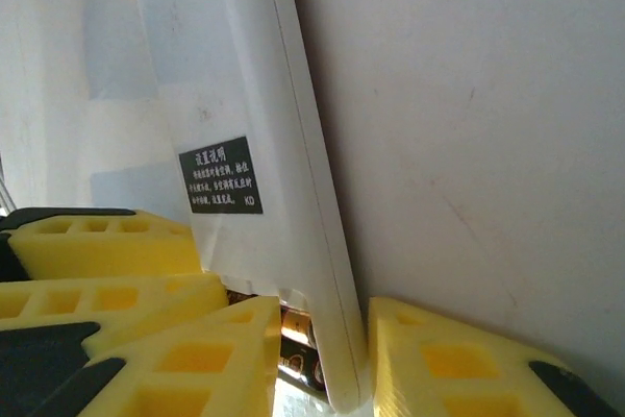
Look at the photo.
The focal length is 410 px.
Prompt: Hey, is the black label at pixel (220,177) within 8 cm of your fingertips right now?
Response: Yep.

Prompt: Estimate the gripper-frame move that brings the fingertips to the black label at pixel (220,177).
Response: 2.5 cm left; 2.6 cm up; 1.9 cm forward.

